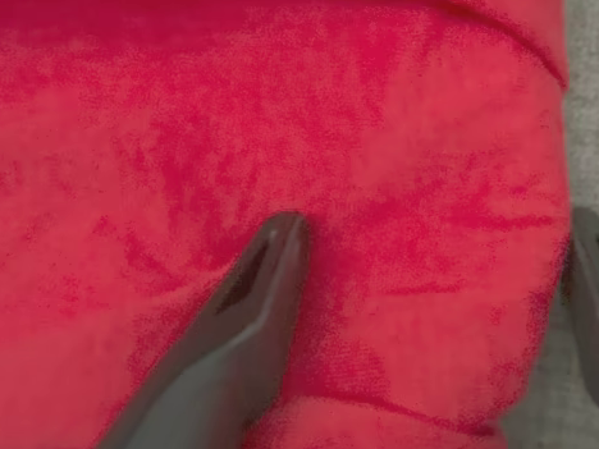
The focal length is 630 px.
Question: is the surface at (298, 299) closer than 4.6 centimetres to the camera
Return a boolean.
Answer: false

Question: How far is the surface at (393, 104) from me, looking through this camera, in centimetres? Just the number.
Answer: 10.2

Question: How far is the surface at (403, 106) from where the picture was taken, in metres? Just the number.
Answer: 0.101

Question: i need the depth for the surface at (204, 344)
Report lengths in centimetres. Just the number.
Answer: 8.5

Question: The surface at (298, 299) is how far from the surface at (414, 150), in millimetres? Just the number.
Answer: 30

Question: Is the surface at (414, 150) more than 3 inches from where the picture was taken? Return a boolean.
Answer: true

